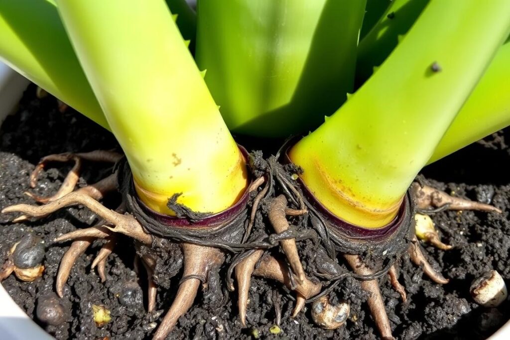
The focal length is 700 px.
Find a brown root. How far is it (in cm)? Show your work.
Location: (93, 206)
Edge pixels: (4, 208), (151, 236)
Size in pixels = sqrt((151 - 4)^2 + (236 - 208)^2) = 150 px
Real size: about 5.6 cm
Depth = focal length * real size / size in pixels = 700 * 5.6 / 150 = 26.1 cm
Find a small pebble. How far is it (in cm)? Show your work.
Location: (329, 313)
Edge pixels: (312, 311), (348, 316)
Size in pixels = sqrt((348 - 312)^2 + (316 - 311)^2) = 36 px
Real size: about 1.4 cm
Depth = focal length * real size / size in pixels = 700 * 1.4 / 36 = 27.2 cm
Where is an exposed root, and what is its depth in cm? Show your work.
Location: (281, 227)
Edge pixels: (273, 198), (302, 283)
Size in pixels = sqrt((302 - 273)^2 + (283 - 198)^2) = 90 px
Real size: about 3.2 cm
Depth = focal length * real size / size in pixels = 700 * 3.2 / 90 = 24.9 cm
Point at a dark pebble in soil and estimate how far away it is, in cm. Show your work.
Location: (28, 252)
Edge pixels: (19, 268), (38, 237)
Size in pixels = sqrt((38 - 19)^2 + (268 - 237)^2) = 36 px
Real size: about 1.5 cm
Depth = focal length * real size / size in pixels = 700 * 1.5 / 36 = 29.2 cm
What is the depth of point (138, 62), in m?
0.211
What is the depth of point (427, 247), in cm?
30.9
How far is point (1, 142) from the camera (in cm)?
33.1
